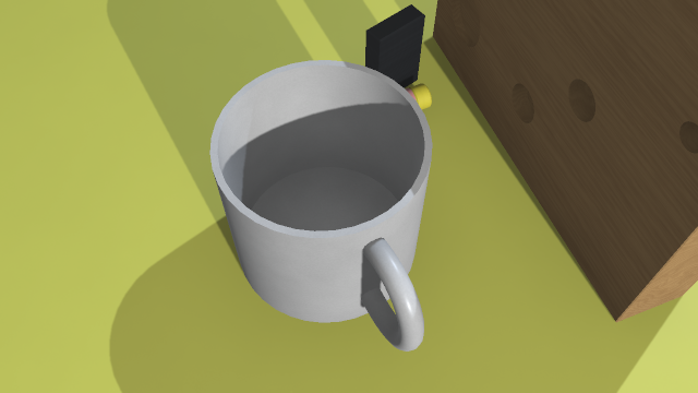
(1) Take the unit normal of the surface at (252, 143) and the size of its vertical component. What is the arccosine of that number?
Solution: 90 degrees
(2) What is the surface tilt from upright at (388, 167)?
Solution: 0 degrees
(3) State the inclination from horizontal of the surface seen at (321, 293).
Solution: 90 degrees
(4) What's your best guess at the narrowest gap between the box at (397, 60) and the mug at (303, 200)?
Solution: 46 mm
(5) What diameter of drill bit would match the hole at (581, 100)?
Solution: 19 mm
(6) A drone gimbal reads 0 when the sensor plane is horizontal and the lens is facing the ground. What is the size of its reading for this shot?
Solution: 33 degrees
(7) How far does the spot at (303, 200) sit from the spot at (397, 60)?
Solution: 93 mm
